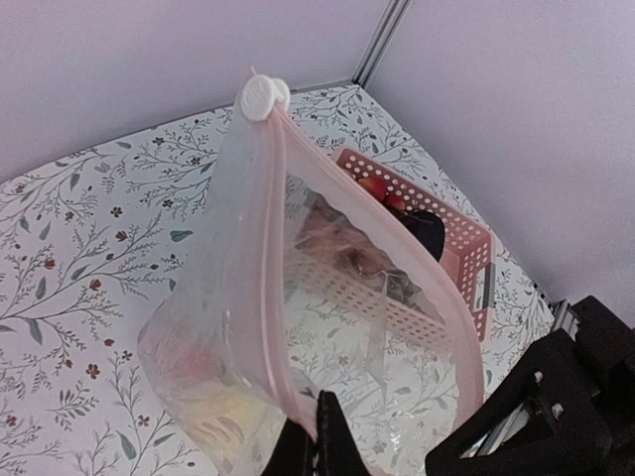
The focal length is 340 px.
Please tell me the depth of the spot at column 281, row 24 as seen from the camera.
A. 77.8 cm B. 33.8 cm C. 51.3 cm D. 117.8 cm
C.

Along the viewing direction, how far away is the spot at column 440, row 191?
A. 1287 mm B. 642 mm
B.

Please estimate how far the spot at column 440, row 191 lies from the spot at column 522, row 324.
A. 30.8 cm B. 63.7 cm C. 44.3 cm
A.

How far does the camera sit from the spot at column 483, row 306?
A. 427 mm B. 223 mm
A.

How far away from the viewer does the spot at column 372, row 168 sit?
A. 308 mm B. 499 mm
B.

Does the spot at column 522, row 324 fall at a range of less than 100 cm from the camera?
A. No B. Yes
B.

